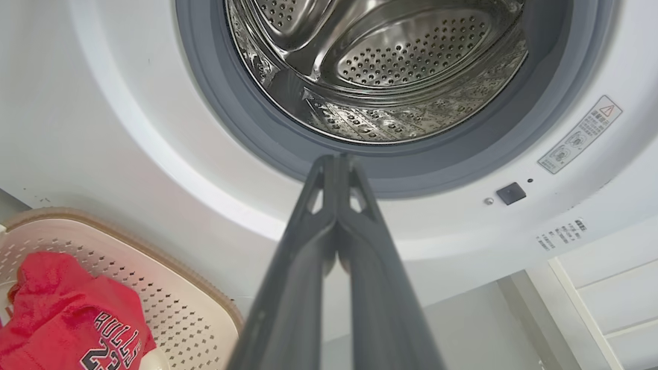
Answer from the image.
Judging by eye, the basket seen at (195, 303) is 0.47 m from the camera.
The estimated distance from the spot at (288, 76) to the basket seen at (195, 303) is 0.43 m.
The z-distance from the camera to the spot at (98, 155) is 0.39 m.
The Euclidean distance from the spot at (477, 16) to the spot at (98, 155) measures 0.61 m.
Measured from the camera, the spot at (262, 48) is 0.69 m away.
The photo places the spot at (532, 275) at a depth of 1.78 m.
